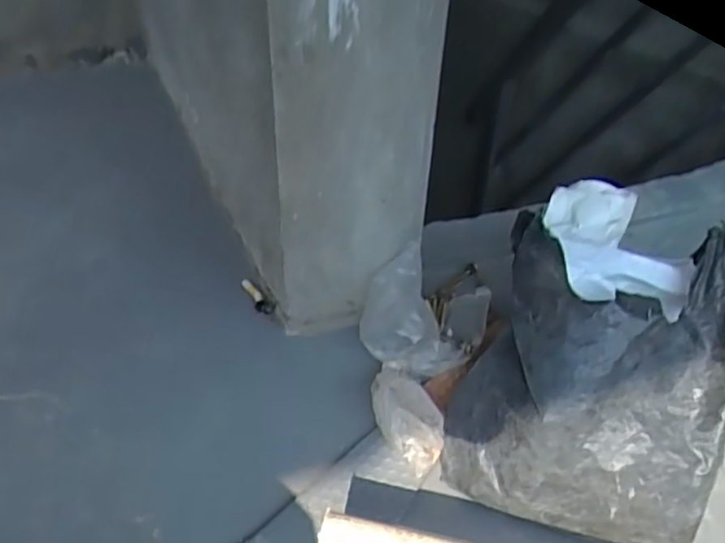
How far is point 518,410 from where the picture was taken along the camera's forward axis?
17.30 inches

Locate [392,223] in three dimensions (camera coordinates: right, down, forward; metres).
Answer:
(0.026, -0.041, 0.542)

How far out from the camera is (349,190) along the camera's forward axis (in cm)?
49.9

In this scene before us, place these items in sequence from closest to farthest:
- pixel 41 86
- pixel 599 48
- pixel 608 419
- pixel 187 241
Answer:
1. pixel 608 419
2. pixel 187 241
3. pixel 41 86
4. pixel 599 48

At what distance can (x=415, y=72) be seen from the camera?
45.3cm

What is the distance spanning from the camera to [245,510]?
470 mm

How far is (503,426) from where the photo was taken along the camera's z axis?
17.68 inches

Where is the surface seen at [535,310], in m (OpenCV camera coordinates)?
(0.123, 0.028, 0.446)

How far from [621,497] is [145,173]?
2.249ft

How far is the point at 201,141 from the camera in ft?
2.584

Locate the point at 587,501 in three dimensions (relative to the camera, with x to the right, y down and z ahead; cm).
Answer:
(15.3, 15.7, 42.7)

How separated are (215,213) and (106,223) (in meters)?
0.130

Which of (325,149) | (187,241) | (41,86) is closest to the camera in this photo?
(325,149)

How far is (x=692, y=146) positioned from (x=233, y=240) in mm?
789

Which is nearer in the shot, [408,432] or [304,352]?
[408,432]

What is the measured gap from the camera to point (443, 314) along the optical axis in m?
0.613

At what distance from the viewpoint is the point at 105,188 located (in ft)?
2.655

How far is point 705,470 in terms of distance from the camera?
0.412 metres

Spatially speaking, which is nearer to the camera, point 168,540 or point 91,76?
point 168,540

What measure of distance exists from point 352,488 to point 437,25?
0.348 meters

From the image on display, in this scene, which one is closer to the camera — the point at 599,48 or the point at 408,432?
the point at 408,432

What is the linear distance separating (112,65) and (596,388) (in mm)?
902

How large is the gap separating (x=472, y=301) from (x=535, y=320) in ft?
0.545
